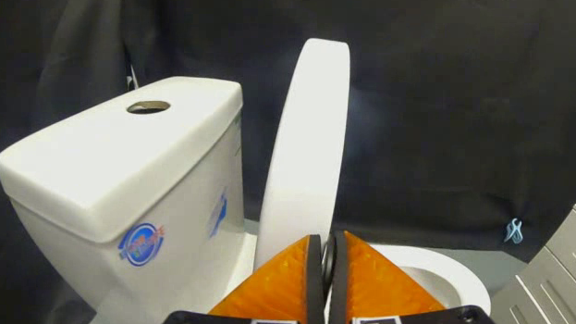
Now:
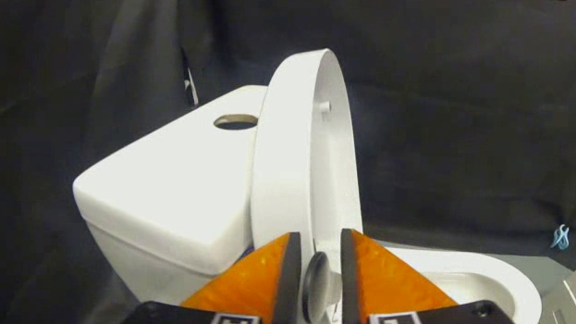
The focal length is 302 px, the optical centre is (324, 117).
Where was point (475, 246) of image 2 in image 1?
[422, 241]
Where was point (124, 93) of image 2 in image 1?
[68, 88]
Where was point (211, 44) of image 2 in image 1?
[155, 40]
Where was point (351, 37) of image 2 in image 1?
[290, 32]
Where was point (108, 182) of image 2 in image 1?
[27, 156]
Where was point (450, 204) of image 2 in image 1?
[395, 199]
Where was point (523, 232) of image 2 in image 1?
[474, 227]
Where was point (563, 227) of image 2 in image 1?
[515, 221]
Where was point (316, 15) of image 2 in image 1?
[258, 10]
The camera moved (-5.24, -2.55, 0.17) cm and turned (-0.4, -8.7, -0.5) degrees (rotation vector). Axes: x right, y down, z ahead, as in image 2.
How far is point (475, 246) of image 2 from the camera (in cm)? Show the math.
Same point in image 1: (422, 241)
Lens distortion: too large to triangulate
Estimated depth ~ 105.2 cm
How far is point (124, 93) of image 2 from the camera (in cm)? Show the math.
Same point in image 1: (68, 88)
Lens distortion: too large to triangulate
Estimated depth ~ 76.1 cm
